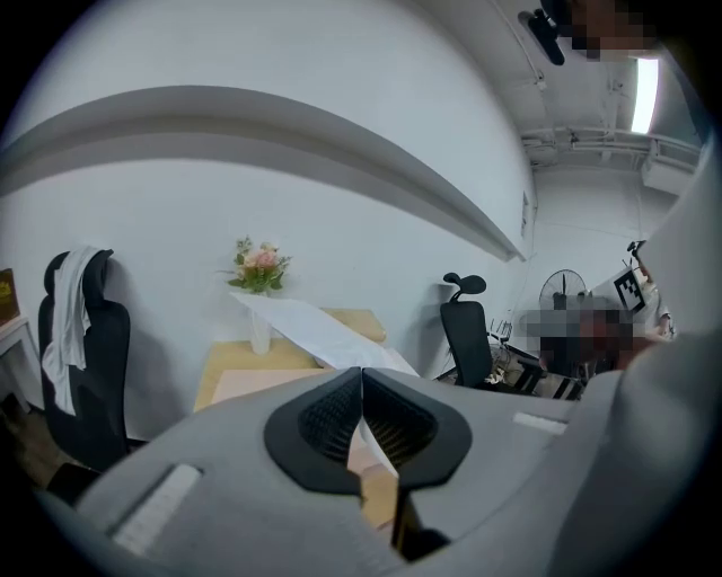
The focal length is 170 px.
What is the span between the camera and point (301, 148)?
48.3cm

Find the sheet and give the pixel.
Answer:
(316, 328)

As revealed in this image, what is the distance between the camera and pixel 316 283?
643 mm

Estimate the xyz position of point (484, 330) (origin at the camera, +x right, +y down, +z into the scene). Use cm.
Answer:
(85.5, 31.4, 102.4)

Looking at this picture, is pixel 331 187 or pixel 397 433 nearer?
pixel 397 433

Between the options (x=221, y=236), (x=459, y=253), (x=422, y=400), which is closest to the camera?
(x=422, y=400)

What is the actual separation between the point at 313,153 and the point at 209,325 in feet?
2.314

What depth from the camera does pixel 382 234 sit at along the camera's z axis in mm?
751

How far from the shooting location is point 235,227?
448 millimetres

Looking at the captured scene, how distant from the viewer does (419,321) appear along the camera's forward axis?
106.6cm

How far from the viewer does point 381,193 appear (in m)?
0.695

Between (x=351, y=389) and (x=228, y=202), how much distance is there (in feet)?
2.020

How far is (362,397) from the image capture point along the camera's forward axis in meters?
0.099

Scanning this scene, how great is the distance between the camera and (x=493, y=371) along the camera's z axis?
0.985 m

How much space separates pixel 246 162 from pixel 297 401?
65.9 centimetres

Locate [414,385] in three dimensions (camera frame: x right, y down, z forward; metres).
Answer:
(0.027, 0.052, 0.079)

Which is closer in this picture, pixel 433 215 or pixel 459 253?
pixel 433 215

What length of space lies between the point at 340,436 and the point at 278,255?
1.888 feet
